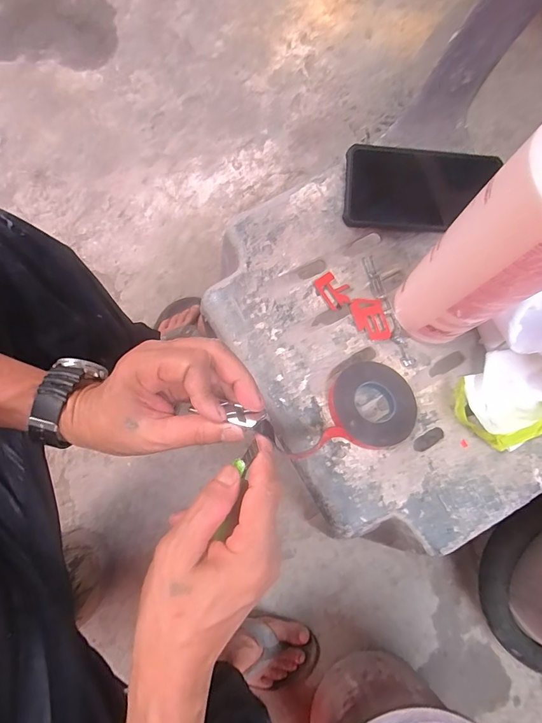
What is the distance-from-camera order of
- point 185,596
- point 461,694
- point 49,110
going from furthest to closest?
1. point 49,110
2. point 461,694
3. point 185,596

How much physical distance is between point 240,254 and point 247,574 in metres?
0.28

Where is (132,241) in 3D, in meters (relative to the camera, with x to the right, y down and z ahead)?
(-0.292, -0.253, 0.806)

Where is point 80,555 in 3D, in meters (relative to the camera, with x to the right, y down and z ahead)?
(-0.294, 0.299, 0.591)

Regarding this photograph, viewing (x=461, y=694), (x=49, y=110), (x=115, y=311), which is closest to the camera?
(x=115, y=311)

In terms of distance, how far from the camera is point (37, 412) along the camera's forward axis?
278 millimetres

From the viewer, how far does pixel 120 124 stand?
0.88m

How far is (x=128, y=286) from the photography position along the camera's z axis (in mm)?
792

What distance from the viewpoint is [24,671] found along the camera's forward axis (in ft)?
0.95

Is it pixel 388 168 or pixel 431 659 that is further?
pixel 431 659

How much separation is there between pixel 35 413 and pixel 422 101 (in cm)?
44.8

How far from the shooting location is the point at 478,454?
1.170 ft

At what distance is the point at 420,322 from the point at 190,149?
0.73 m

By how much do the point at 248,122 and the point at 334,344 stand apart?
28.59 inches

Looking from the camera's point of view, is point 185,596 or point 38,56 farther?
point 38,56

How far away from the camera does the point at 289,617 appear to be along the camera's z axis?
0.67 metres

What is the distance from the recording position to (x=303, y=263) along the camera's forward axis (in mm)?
394

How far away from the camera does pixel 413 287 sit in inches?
14.40

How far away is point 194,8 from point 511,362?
110.9cm

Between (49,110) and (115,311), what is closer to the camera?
(115,311)

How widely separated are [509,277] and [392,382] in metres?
0.15

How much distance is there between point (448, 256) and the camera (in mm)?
302

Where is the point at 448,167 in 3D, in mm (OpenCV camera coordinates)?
(187, -203, 402)
